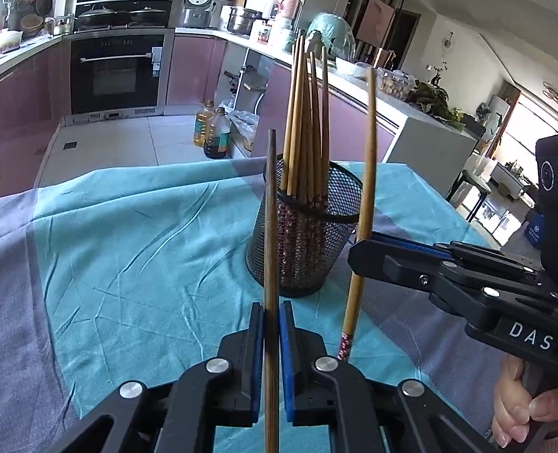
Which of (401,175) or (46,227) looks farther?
(401,175)

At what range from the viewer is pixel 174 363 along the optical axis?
17.2 centimetres

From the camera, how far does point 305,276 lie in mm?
236

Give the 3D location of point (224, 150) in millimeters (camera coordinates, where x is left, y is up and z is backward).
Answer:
(365, 515, -1835)

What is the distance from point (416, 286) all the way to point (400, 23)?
4.630m

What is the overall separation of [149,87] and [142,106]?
17.7 cm

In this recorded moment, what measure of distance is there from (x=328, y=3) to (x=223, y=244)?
6.556 feet

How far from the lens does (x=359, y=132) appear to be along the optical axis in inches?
34.36

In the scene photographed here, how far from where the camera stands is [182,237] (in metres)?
0.262

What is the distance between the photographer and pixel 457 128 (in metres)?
0.968

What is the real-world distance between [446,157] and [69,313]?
1158 millimetres

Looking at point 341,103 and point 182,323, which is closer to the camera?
point 182,323

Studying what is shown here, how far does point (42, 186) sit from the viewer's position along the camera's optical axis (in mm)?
1203

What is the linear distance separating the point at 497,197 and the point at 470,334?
15.699 feet

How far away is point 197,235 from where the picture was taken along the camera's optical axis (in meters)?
0.269

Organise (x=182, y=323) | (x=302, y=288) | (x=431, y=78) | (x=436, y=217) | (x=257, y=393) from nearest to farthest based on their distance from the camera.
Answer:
(x=257, y=393) < (x=182, y=323) < (x=302, y=288) < (x=436, y=217) < (x=431, y=78)

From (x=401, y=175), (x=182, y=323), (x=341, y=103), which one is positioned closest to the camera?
(x=182, y=323)

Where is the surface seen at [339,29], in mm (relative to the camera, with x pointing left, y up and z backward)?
(-380, 1209, -1382)

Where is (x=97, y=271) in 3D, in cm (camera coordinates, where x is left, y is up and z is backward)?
(15.6, -3.7, -20.4)

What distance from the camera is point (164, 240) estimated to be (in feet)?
0.829

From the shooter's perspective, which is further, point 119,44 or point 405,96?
point 119,44

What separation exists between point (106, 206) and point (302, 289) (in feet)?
0.690

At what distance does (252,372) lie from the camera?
0.251ft
